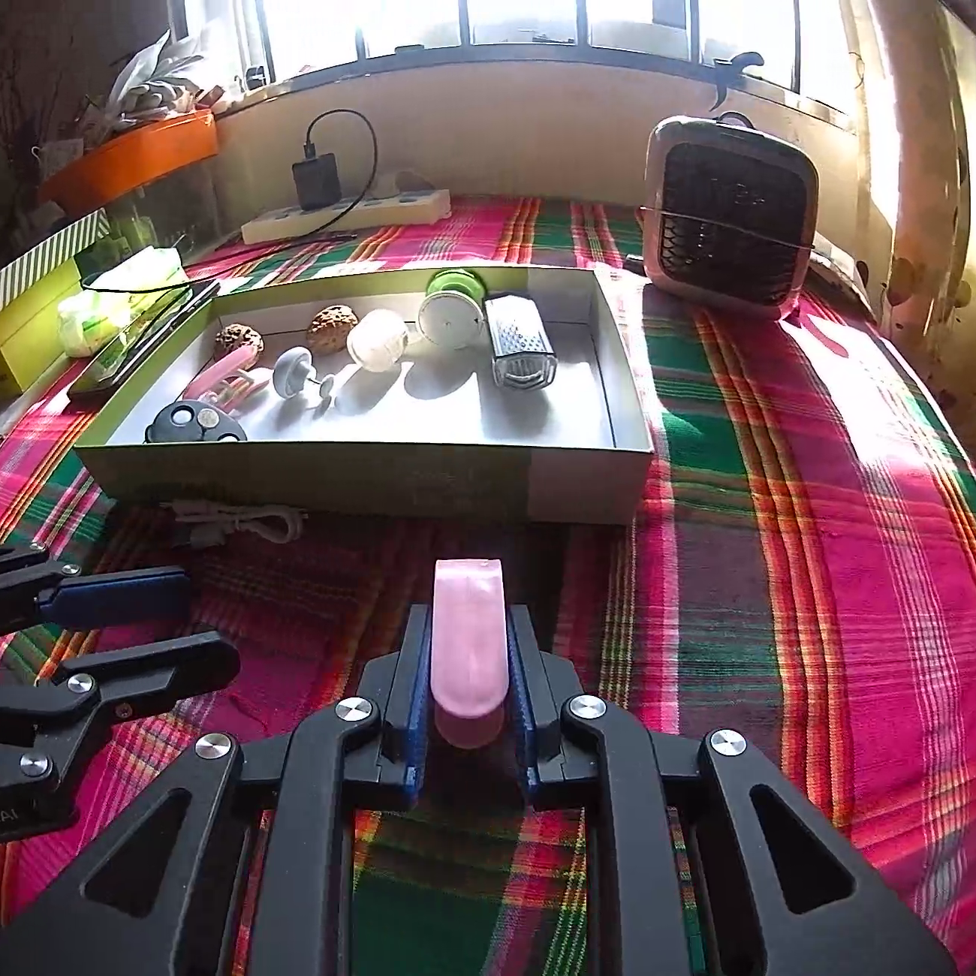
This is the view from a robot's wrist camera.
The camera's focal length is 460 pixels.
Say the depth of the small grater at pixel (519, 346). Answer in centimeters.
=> 19.1
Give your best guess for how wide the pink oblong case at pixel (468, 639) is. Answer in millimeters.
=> 17
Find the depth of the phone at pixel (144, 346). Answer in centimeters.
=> 27.5
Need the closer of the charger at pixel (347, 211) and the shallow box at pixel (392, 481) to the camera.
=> shallow box
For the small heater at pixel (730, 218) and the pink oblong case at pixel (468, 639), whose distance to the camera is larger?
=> small heater
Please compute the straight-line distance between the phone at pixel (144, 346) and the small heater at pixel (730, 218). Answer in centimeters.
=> 41.6
